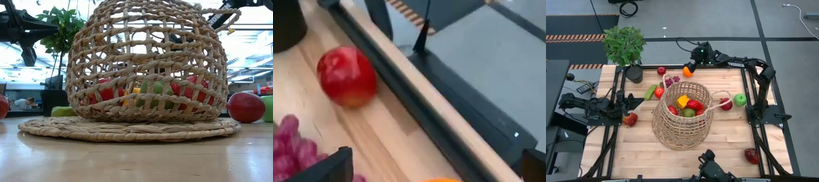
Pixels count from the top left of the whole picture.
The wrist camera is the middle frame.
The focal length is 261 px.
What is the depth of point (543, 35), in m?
1.45
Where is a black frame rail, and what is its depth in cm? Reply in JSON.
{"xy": [411, 102], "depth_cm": 27.3}
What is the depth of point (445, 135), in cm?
25.0
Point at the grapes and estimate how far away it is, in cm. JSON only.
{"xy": [274, 157], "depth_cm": 22.7}
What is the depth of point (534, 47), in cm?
141.4
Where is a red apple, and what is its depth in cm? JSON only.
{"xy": [346, 76], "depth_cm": 26.7}
